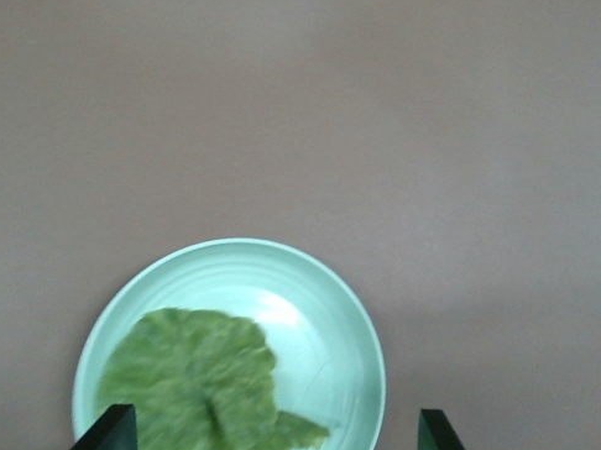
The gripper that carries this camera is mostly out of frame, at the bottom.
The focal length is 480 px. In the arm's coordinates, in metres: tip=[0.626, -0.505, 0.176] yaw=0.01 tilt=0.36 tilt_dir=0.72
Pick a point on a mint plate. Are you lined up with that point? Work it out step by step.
Mint plate: pixel (340, 319)
Going straight down, the gripper lands at: (228, 379)
Error right in the picture ≈ 0.076 m
Error up in the picture ≈ 0.038 m
Picture right, in the arm's axes = (cos(yaw), sin(yaw)) = (cos(0.01), sin(0.01)) = (1.000, 0.010)
Picture up, in the arm's axes = (-sin(yaw), cos(yaw)) = (-0.010, 1.000)
Move = error right * picture right + error up * picture up = 0.076 * (1.000, 0.010) + 0.038 * (-0.010, 1.000) = (0.076, 0.039) m
Target = tip + move = (0.626, -0.505) + (0.076, 0.039) = (0.702, -0.466) m
Distance to move = sqrt(0.076^2 + 0.039^2) = 0.085 m
Lined up (within 0.02 m)? 0.085 >= 0.02, so no
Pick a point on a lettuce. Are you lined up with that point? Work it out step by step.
Lettuce: pixel (200, 393)
Going straight down, the gripper lands at: (228, 379)
Error right in the picture ≈ -0.017 m
Error up in the picture ≈ -0.008 m
Picture right, in the arm's axes = (cos(yaw), sin(yaw)) = (cos(0.01), sin(0.01)) = (1.000, 0.010)
Picture up, in the arm's axes = (-sin(yaw), cos(yaw)) = (-0.010, 1.000)
Move = error right * picture right + error up * picture up = -0.017 * (1.000, 0.010) + (-0.008) * (-0.010, 1.000) = (-0.017, -0.008) m
Target = tip + move = (0.626, -0.505) + (-0.017, -0.008) = (0.609, -0.513) m
Distance to move = sqrt((-0.017)^2 + (-0.008)^2) = 0.019 m
Lined up (within 0.02 m)? 0.019 < 0.02, so yes
